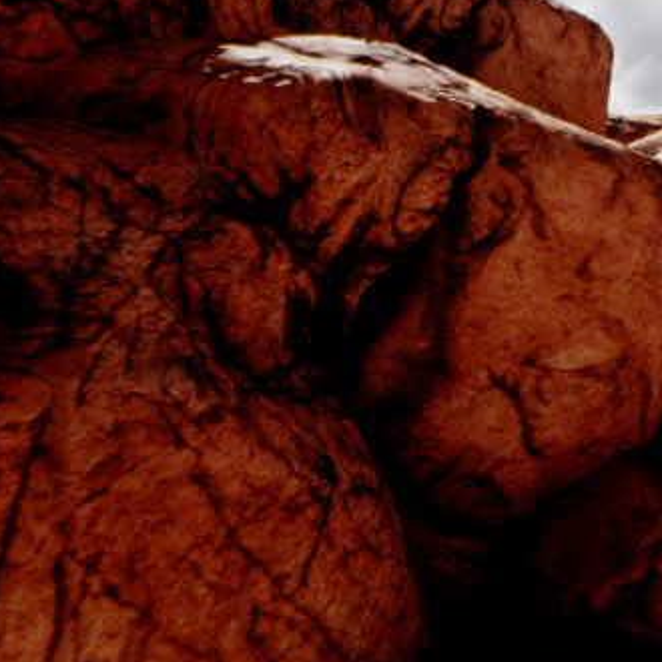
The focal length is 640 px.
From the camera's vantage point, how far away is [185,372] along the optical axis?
1168cm

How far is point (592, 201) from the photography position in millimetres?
17028

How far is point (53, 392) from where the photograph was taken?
406 inches

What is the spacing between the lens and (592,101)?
97.1 ft

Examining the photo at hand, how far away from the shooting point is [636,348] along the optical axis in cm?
1697

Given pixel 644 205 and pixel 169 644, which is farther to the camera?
pixel 644 205

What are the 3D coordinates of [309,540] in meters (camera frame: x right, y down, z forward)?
(-0.28, 3.68, 11.84)

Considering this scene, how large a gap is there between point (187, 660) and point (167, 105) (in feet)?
35.8

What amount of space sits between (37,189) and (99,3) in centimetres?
659

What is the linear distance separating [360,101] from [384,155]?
1.65 metres

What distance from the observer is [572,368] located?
54.6 ft

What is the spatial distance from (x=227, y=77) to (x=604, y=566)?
13.8 metres

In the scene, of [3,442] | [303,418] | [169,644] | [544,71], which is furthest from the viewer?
[544,71]

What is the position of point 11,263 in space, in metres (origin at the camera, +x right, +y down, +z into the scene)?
(-4.79, -1.08, 10.82)

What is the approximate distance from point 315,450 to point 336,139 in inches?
257

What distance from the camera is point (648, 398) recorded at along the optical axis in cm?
1733

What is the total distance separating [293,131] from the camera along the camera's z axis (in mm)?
13548

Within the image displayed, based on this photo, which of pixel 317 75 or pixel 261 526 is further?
pixel 317 75

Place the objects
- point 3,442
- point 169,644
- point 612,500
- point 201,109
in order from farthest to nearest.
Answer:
point 612,500
point 201,109
point 169,644
point 3,442

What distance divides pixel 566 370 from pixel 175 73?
39.4ft

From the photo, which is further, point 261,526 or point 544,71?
point 544,71

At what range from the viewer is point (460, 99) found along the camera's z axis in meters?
16.5

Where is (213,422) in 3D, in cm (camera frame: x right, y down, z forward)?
(-189, 151, 1149)
